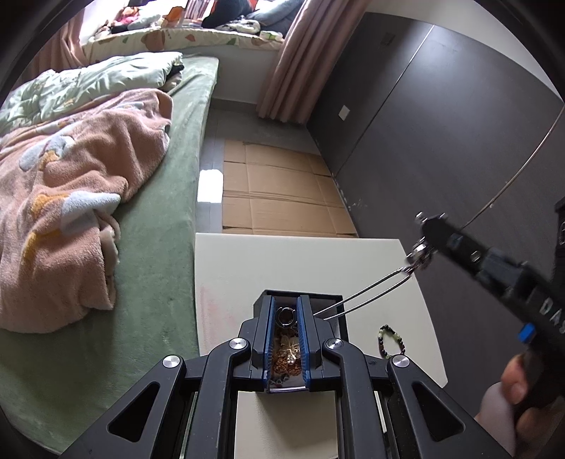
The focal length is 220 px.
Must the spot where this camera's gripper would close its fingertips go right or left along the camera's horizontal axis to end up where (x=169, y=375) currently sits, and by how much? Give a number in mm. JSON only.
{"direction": "left", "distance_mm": 38}

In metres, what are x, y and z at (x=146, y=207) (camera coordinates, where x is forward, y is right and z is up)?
(0.297, -0.223, 0.061)

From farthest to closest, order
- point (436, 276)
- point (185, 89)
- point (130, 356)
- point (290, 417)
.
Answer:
point (436, 276) > point (185, 89) > point (290, 417) > point (130, 356)

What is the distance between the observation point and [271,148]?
129.6cm

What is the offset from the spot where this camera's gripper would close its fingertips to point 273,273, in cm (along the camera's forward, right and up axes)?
(18.9, -1.5, -0.6)

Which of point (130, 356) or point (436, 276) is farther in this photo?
point (436, 276)

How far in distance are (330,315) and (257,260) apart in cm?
13.2

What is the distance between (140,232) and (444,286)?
891 mm

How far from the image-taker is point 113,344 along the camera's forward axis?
183 millimetres

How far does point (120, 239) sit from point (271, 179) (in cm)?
94.7

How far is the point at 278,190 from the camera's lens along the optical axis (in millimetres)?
1089

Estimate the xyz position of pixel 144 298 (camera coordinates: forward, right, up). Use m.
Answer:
(0.231, -0.179, -0.068)

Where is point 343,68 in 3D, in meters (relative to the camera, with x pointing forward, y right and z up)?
(1.112, 0.414, 1.245)

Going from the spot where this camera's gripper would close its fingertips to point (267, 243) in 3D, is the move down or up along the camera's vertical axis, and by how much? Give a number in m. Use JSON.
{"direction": "up", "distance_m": 0.038}

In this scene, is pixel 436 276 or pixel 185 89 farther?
pixel 436 276

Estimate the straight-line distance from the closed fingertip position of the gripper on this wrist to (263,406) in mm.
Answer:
180

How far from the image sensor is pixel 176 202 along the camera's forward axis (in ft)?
1.07

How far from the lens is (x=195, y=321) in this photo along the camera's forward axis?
246 mm

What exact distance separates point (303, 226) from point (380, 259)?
0.62 meters

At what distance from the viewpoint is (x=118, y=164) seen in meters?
0.27

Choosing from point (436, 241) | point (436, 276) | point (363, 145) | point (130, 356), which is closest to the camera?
point (436, 241)

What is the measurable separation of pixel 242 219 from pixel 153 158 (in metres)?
0.60

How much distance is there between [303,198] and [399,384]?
1110 millimetres

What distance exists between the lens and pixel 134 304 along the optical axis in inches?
8.71

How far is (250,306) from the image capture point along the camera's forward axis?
280 millimetres

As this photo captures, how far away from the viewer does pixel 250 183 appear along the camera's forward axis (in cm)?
105.6

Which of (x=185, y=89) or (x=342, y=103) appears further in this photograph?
(x=342, y=103)
